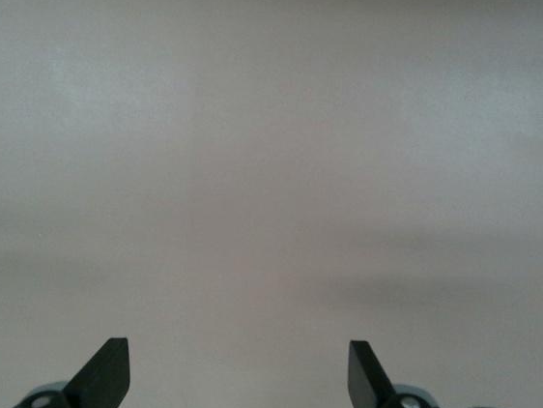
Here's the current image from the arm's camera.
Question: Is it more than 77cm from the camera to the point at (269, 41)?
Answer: No

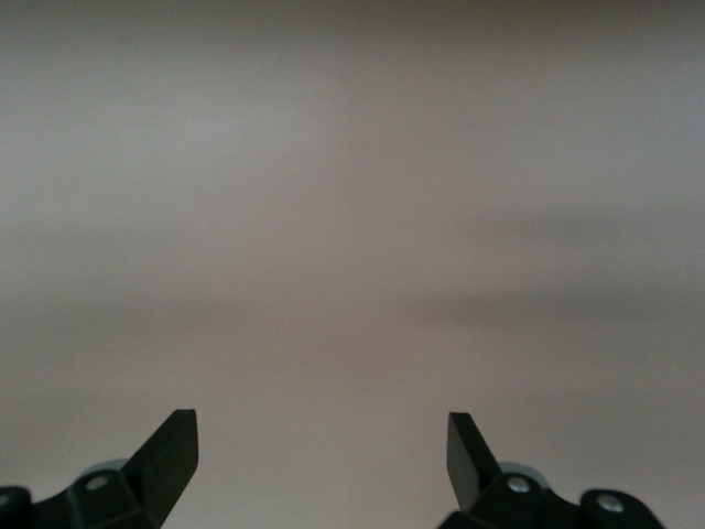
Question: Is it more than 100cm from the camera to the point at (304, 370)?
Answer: No

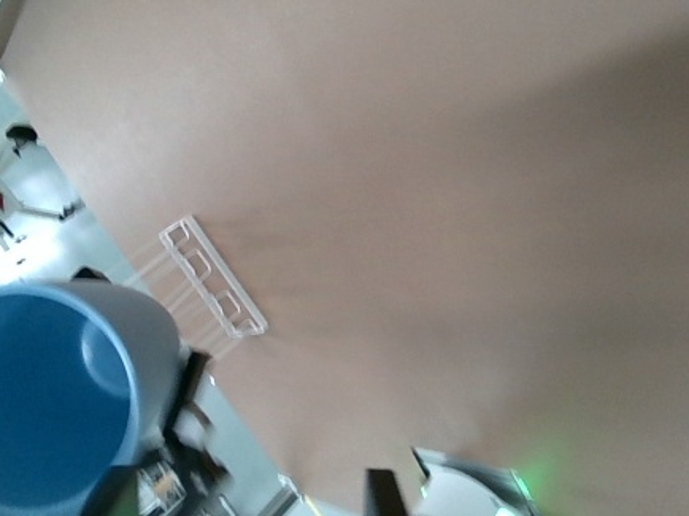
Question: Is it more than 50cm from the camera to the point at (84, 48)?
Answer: Yes

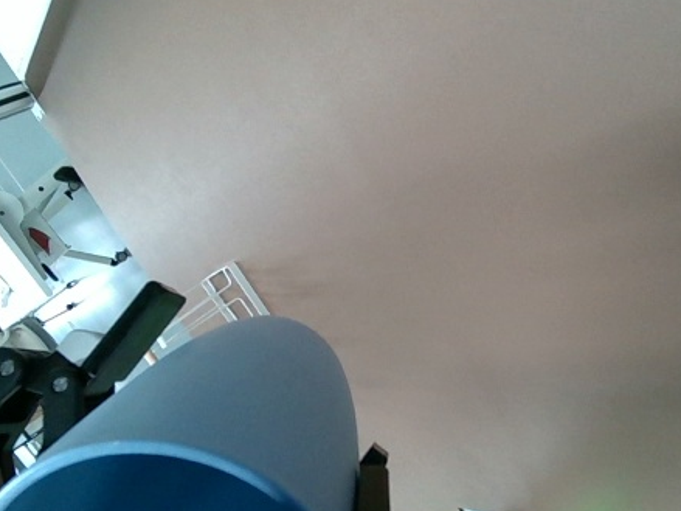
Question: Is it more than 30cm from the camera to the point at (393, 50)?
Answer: Yes

